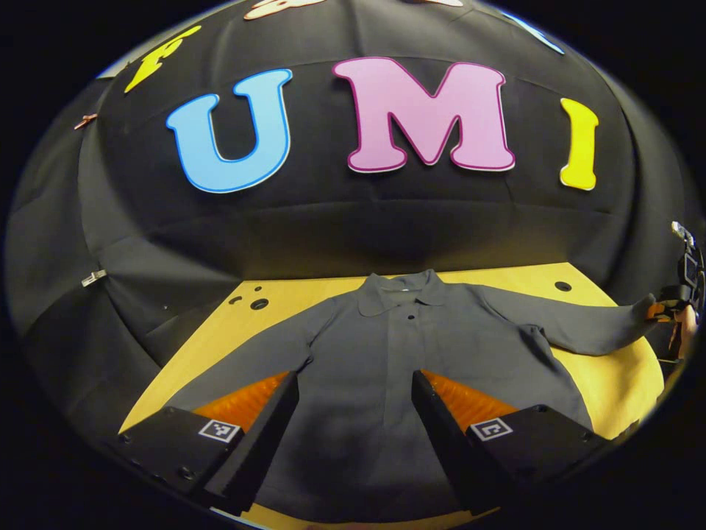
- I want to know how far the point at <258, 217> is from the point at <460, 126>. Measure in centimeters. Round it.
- About 50 centimeters.
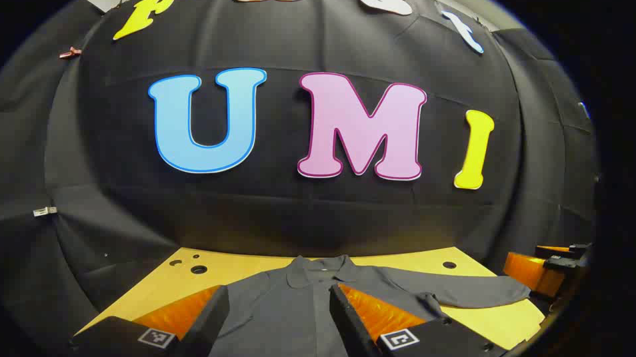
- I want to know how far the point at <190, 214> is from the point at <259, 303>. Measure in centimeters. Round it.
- About 37 centimeters.
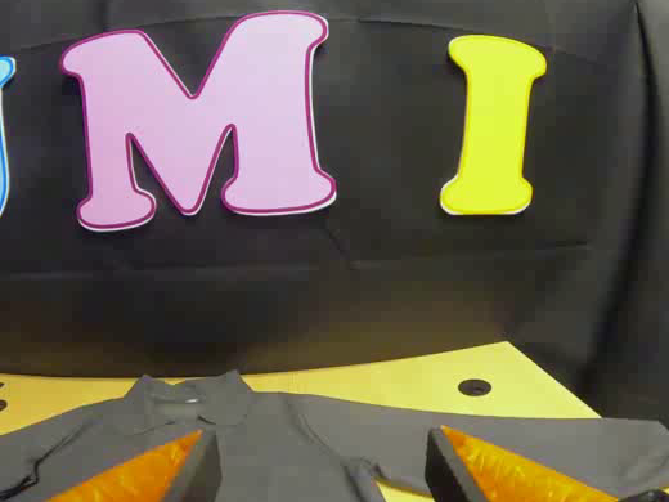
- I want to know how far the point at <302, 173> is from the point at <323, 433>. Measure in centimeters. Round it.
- About 39 centimeters.
